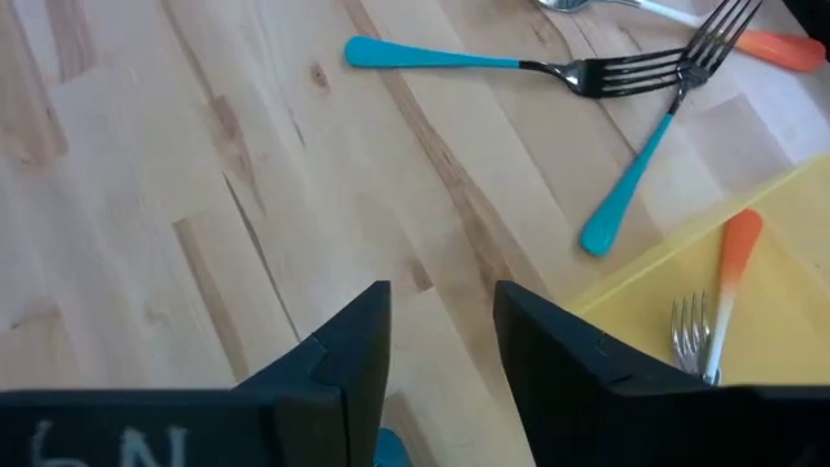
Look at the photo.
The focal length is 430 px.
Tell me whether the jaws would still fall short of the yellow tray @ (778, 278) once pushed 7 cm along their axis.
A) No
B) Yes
B
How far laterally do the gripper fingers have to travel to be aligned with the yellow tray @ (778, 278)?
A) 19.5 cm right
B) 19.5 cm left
A
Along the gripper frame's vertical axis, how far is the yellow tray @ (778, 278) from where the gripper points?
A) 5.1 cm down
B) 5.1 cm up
A
